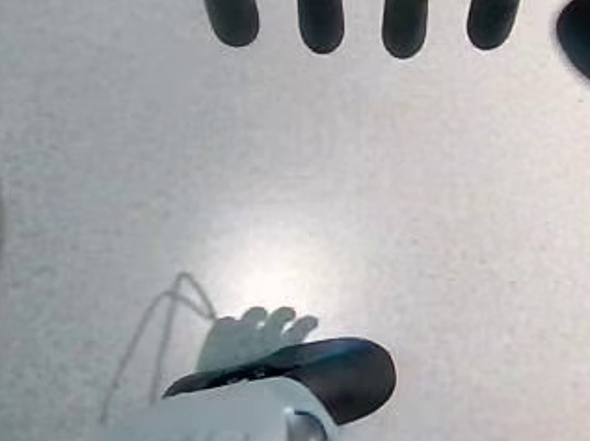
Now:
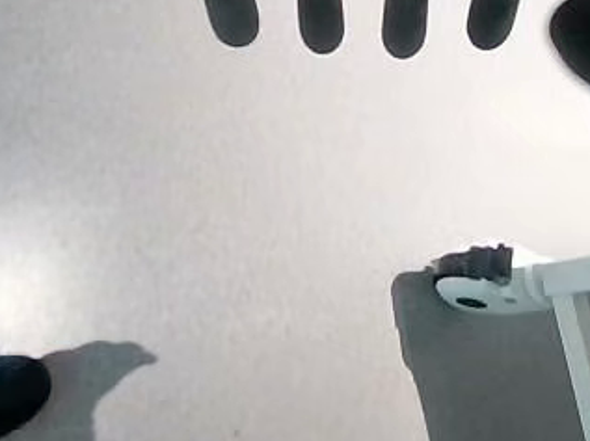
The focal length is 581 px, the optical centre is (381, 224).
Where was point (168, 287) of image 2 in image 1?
[517, 311]
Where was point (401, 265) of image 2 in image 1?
out of view
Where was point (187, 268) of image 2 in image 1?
[538, 294]
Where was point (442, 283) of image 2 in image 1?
out of view
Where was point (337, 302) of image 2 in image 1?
out of view
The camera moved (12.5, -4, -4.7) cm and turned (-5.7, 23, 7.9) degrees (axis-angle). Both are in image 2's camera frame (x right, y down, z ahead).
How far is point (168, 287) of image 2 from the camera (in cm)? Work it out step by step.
In image 1: (517, 311)
Lens distortion: small
Corrected for the turn = (517, 311) rotated by (5.7, -23, -7.9) degrees = (287, 248)
Parallax in x = 287 - 168 = 119 px
Pixels from centre = 287 - 381 = -94 px
Depth = (focal length × move right - pixels from centre × move ahead) / parallax = (581 × 12.5 - (-94) × (-4.7)) / 119 = (7262.5 - 441.8) / 119 = 6820.7 / 119 = 57.3 cm
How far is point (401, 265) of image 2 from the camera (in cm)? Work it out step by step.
In image 1: out of view, so can't triangulate
Depth by eye ≈ 72.3 cm
